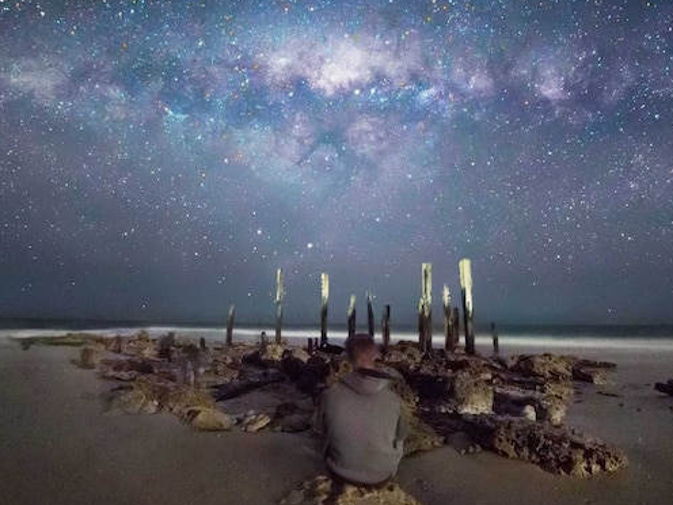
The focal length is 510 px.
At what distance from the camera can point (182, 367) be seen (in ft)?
47.3

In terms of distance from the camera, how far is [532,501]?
16.9 ft

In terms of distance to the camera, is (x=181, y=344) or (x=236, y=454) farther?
(x=181, y=344)

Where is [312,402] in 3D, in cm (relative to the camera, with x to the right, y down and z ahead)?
(-39, 276, 940)

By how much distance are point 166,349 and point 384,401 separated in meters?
16.5

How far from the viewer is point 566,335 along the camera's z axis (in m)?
71.4

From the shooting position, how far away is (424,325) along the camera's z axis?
2382 centimetres

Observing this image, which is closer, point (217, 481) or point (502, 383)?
point (217, 481)

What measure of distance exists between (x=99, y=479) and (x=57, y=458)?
1.15 metres

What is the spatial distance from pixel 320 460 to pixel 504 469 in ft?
7.22

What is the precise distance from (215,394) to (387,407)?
7.50m

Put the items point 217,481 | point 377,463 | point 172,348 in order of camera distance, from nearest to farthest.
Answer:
point 377,463 < point 217,481 < point 172,348

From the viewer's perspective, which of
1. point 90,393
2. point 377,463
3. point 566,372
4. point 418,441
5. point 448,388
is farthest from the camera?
point 566,372

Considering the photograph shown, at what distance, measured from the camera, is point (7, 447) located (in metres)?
7.09

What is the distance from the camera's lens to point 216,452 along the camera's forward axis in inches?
266

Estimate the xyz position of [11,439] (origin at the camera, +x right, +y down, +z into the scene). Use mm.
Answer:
(-4454, 2611, 7496)

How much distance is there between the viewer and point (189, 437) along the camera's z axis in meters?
7.46

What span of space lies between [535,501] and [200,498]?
342 cm

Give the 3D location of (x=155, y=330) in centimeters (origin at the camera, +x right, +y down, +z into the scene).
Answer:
(-2235, 1002, 6640)

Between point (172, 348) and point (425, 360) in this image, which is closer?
point (425, 360)

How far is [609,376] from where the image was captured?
16.4 metres

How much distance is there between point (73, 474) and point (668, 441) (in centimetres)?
827

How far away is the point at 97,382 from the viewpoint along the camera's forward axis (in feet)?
40.9
